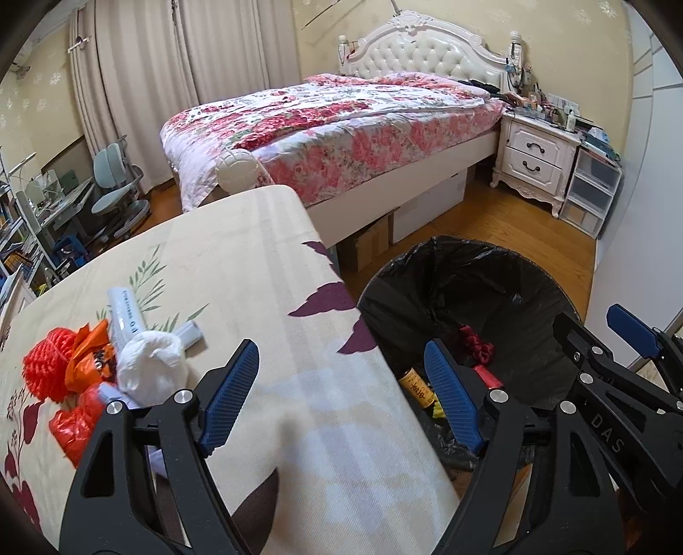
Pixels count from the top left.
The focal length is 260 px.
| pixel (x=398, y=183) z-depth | 89.9cm |
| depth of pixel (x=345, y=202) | 77.5cm |
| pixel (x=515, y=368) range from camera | 25.1cm |
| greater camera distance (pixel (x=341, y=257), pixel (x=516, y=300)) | pixel (x=341, y=257) |
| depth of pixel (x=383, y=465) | 10.7cm |
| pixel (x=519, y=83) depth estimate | 115.3cm |
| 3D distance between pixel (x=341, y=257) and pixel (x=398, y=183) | 36.6cm |
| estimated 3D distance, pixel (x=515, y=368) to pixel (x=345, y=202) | 65.1cm |
